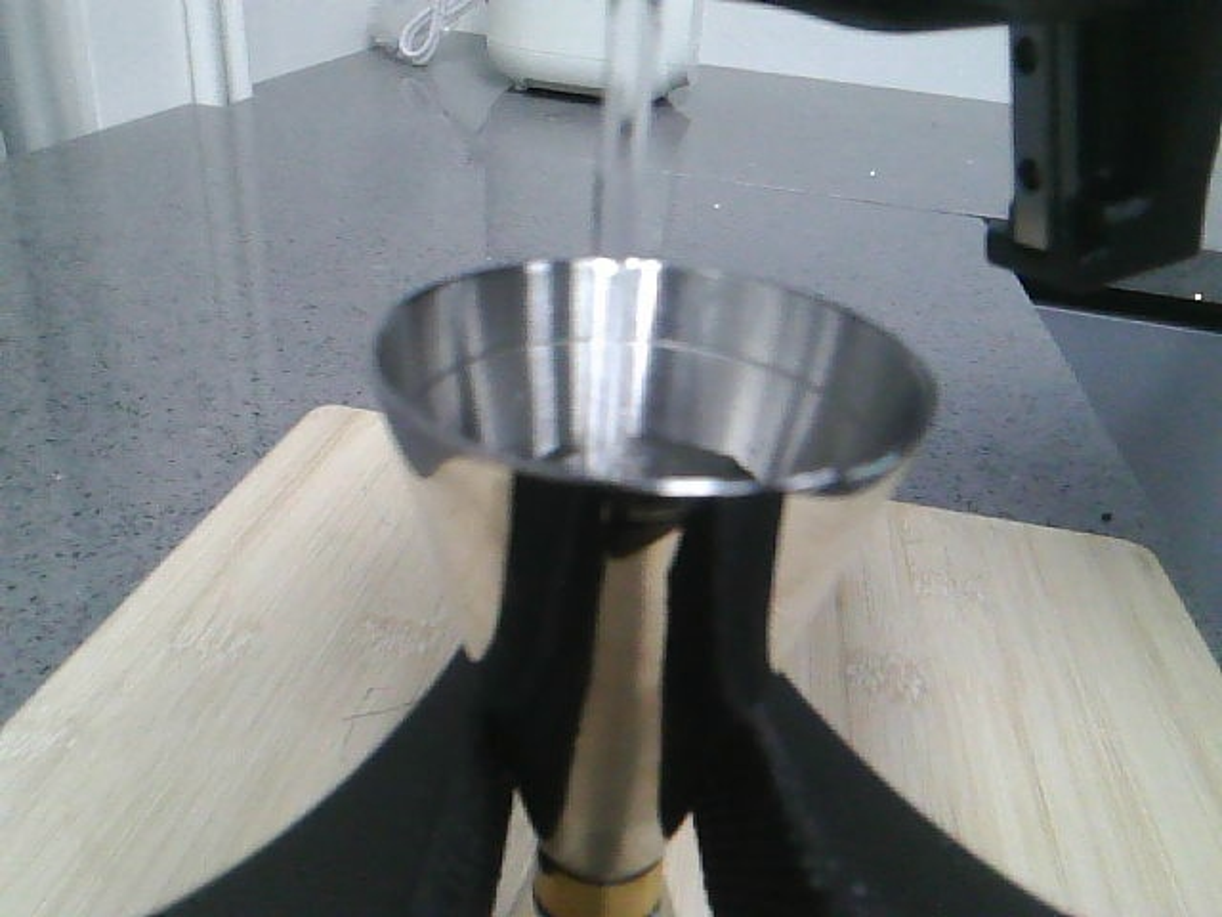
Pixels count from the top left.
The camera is 0.19 m above the counter.
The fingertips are 0.10 m off the counter.
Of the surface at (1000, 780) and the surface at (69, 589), the surface at (69, 589) is lower.
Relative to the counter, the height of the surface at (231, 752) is 0.02 m.
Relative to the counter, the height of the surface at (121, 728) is 0.02 m.
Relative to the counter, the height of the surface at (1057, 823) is 0.02 m.
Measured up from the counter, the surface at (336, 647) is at 0.02 m.
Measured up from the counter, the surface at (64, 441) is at 0.00 m.
